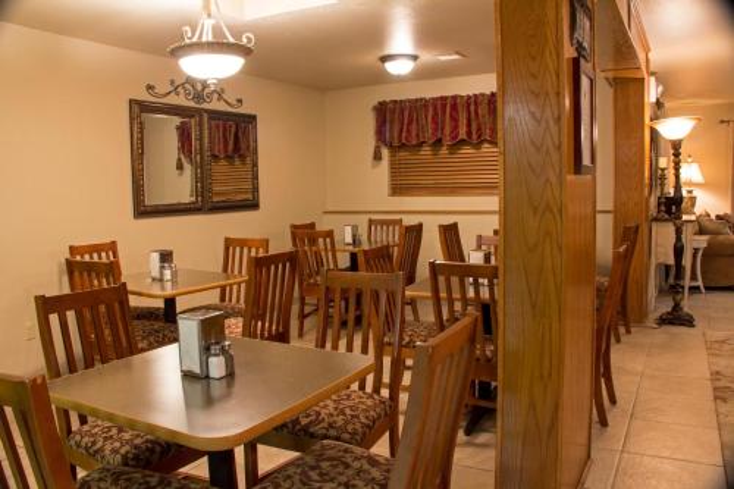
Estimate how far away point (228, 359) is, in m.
1.888
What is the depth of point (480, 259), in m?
3.689
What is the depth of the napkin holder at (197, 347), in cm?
186.2
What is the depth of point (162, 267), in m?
3.896
